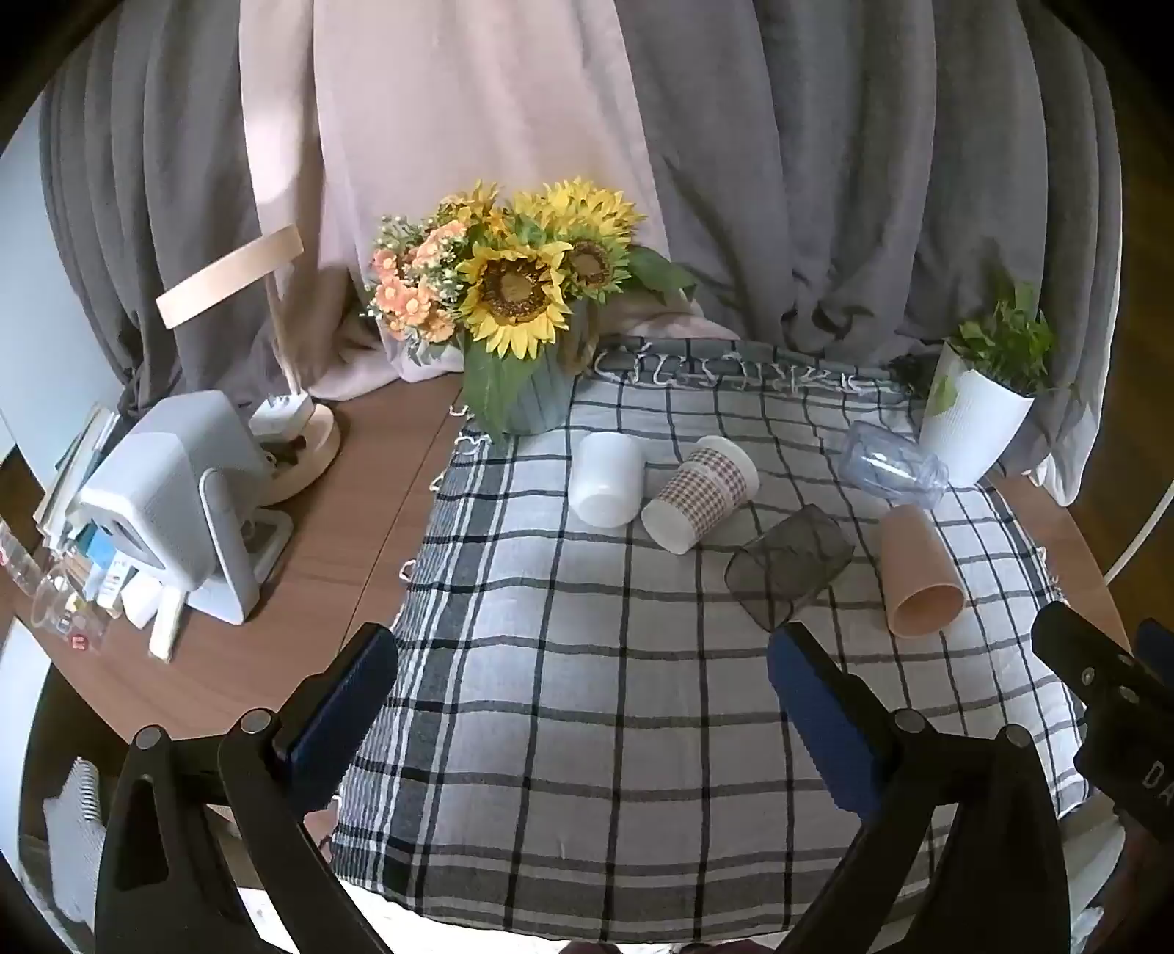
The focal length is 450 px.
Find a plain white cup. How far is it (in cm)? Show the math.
Location: (609, 461)
Endpoints: (602, 527), (611, 432)
Apparent size = sqrt((611 - 602)^2 + (527 - 432)^2) = 95 px
Real size ≈ 8.5 cm
Depth = focal length * real size / apparent size = 450 * 8.5 / 95 = 40.3 cm
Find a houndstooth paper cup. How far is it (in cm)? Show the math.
Location: (715, 478)
Endpoints: (649, 533), (745, 452)
Apparent size = sqrt((745 - 649)^2 + (533 - 452)^2) = 126 px
Real size ≈ 11.1 cm
Depth = focal length * real size / apparent size = 450 * 11.1 / 126 = 39.6 cm
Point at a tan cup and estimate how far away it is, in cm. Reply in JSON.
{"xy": [919, 574], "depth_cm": 28.1}
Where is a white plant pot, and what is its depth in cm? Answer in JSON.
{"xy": [960, 398], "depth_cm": 37.6}
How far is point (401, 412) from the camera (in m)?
0.576
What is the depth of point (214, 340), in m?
0.536
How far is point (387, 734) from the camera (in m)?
0.277
